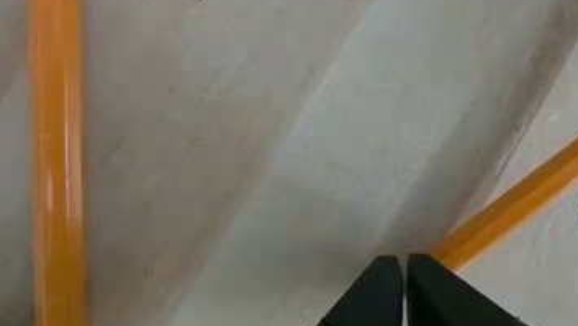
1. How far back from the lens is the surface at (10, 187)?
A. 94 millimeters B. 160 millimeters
A
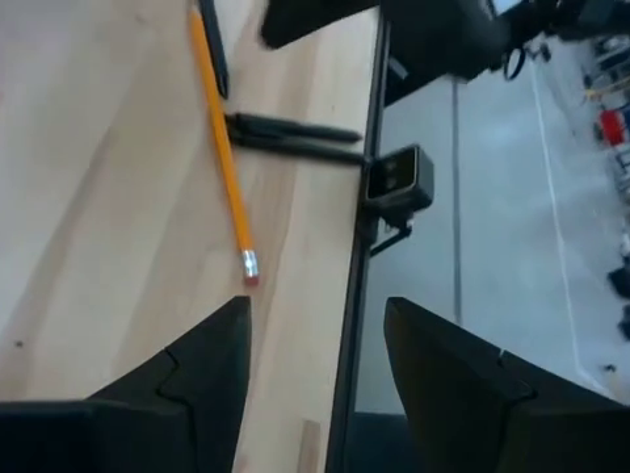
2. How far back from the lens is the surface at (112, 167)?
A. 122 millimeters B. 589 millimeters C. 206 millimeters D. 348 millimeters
C
